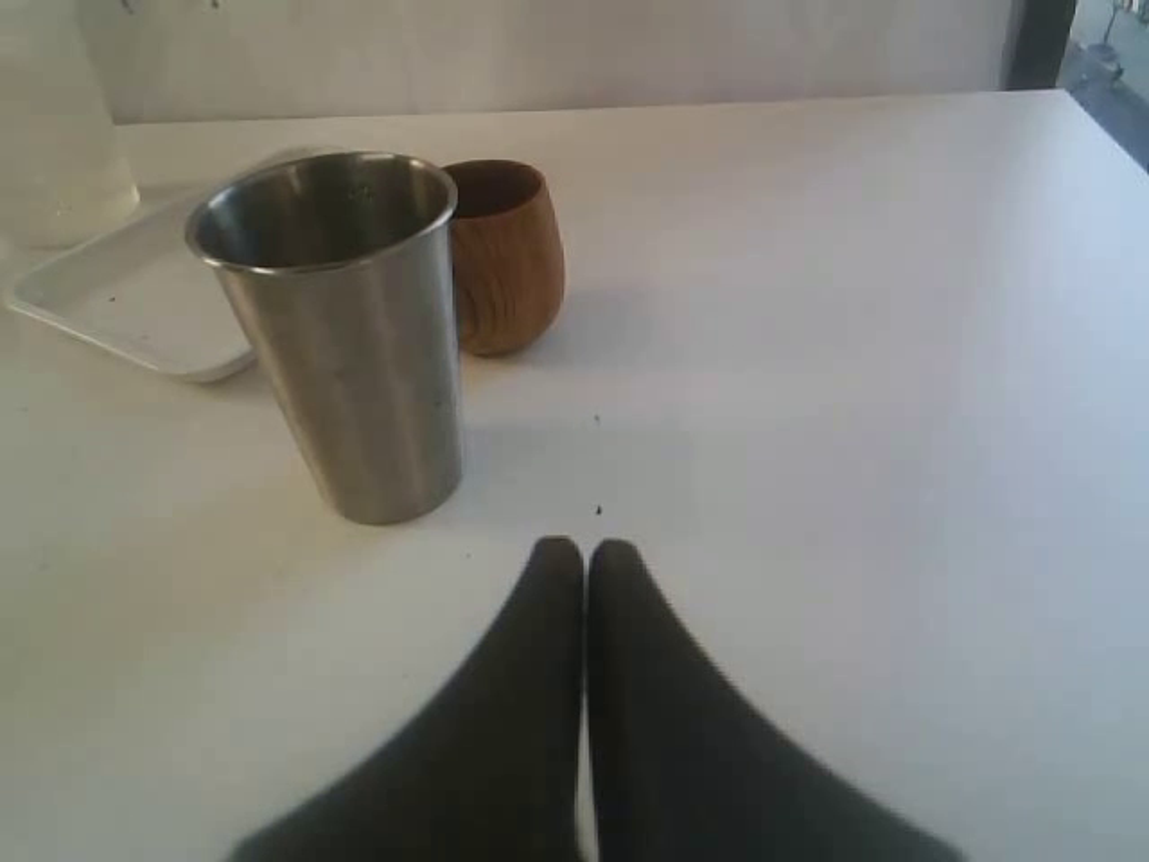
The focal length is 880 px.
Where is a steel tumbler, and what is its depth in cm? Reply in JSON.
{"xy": [343, 334], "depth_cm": 27.5}
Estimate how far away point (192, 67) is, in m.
0.73
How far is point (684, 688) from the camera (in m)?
0.08
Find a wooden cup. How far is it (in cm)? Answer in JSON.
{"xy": [505, 250], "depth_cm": 39.1}
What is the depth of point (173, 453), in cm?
39.3
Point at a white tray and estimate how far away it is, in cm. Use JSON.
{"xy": [126, 295], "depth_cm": 51.2}
